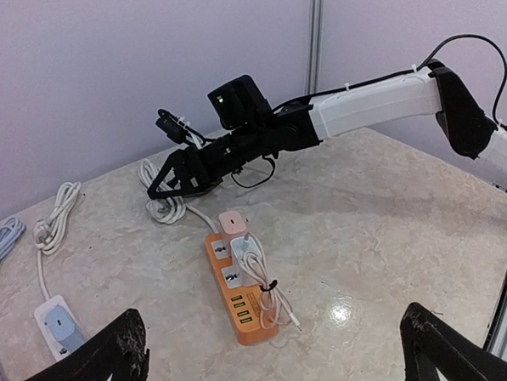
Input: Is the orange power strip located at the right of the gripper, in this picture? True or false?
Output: false
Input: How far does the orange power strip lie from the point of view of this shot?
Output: 317 mm
